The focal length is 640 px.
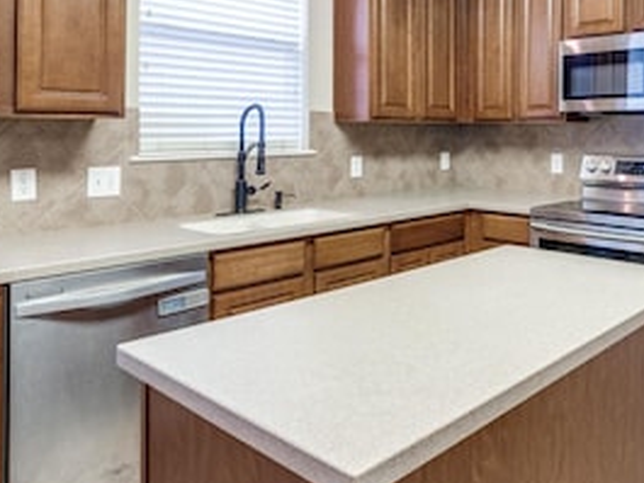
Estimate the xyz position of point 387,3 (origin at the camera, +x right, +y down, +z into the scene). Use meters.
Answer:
(0.37, -1.33, 3.42)

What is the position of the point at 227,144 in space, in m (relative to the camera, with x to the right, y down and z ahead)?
(-0.43, -0.50, 3.29)

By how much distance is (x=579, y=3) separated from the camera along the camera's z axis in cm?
314

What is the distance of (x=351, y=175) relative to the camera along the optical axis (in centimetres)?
379

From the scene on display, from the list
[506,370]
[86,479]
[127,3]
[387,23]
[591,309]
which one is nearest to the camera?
[506,370]

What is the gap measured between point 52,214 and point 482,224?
6.50 ft

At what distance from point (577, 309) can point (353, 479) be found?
0.74 m

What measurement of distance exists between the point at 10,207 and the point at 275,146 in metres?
1.23

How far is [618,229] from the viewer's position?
270 cm

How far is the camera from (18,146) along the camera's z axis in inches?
106

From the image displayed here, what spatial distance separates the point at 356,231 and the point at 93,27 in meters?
1.32

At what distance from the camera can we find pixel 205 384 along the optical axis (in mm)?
1090

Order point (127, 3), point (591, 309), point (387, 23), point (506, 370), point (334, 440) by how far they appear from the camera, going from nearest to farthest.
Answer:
point (334, 440) → point (506, 370) → point (591, 309) → point (127, 3) → point (387, 23)

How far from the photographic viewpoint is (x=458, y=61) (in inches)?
151

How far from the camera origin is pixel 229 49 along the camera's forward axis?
325 cm

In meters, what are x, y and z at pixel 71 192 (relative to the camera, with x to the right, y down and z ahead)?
(-0.95, -0.22, 2.84)

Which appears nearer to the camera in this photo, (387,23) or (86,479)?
(86,479)

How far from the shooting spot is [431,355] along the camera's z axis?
1.14 meters

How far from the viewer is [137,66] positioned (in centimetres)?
297

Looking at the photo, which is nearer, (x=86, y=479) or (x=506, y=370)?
(x=506, y=370)

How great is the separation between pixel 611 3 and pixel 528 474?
2737mm

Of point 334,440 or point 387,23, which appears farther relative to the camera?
point 387,23

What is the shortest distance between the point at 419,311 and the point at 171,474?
534mm
